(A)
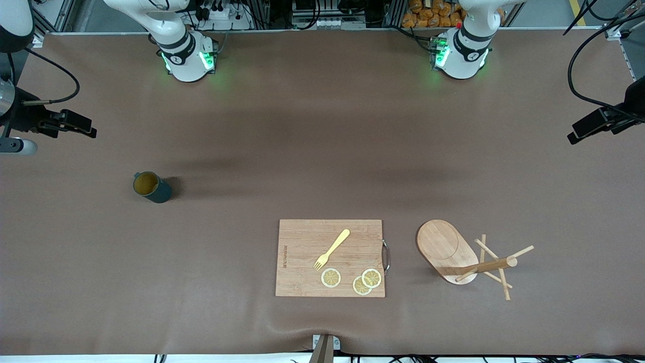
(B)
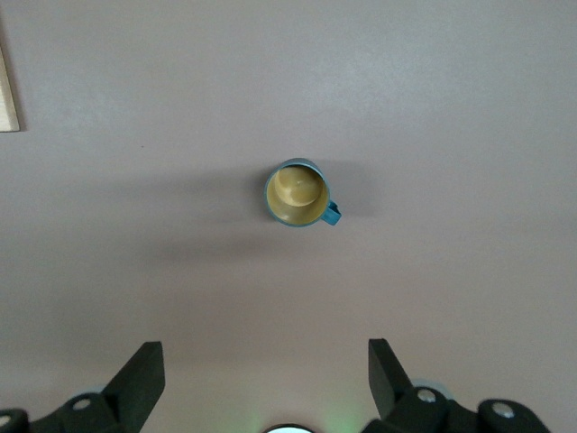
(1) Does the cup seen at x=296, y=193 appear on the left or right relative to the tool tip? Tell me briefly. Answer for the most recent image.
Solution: Right, that's it.
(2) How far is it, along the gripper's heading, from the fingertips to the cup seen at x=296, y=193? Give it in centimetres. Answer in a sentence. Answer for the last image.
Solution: It's 37.3 centimeters.
